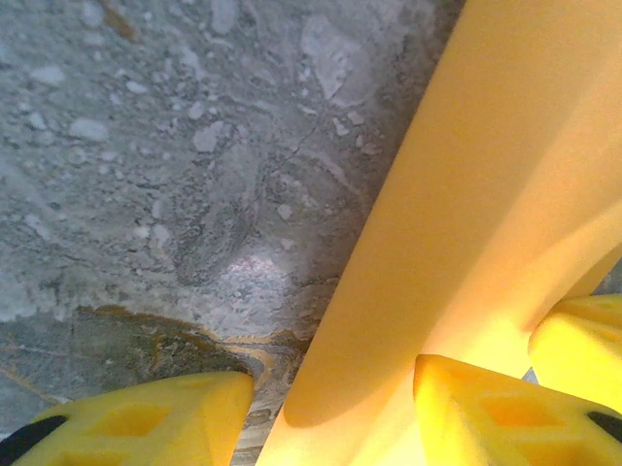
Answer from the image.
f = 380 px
Q: What distance is the surface at (280, 203) from the camera at? Give it in cm. A rough figure will do.
A: Roughly 7 cm from the viewpoint.
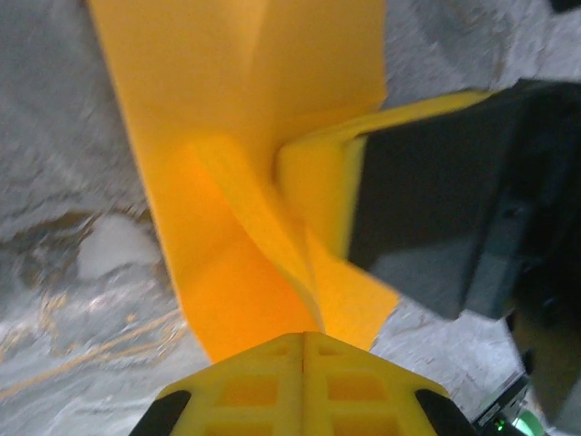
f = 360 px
Q: What distance is the surface at (363, 149) from the camera at? Give it in cm. A rough figure will do.
A: Roughly 9 cm from the viewpoint.
